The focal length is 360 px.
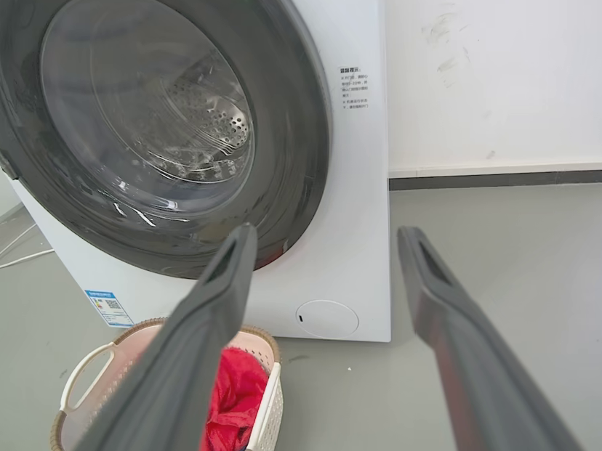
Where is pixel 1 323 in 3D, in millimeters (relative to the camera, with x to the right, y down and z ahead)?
(-760, 249, 930)

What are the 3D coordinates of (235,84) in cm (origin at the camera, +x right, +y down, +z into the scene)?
(-7.9, -17.2, 43.2)

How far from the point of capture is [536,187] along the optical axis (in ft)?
3.35

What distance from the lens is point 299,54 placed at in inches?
13.31

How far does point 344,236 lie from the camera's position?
0.52 metres

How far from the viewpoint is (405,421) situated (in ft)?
1.87

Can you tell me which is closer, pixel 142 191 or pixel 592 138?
pixel 142 191

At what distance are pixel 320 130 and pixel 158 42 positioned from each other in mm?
226

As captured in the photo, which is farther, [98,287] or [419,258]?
[98,287]

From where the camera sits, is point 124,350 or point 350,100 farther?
point 124,350

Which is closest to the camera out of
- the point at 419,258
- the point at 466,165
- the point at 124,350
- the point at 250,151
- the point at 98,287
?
the point at 419,258

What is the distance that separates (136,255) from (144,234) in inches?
1.70

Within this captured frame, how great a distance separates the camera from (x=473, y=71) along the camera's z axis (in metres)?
0.88

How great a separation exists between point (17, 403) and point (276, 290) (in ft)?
1.92

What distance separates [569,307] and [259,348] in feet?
2.01

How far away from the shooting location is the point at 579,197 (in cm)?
95.3

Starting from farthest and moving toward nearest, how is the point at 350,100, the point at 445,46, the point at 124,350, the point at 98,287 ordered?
1. the point at 445,46
2. the point at 98,287
3. the point at 124,350
4. the point at 350,100

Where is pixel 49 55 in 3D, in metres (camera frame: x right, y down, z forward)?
(-0.324, -0.220, 0.461)

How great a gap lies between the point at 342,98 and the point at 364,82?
0.03 m

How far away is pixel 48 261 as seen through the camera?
1131mm

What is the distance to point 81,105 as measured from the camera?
1.671 ft

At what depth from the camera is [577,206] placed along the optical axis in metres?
0.92

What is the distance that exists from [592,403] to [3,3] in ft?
3.20
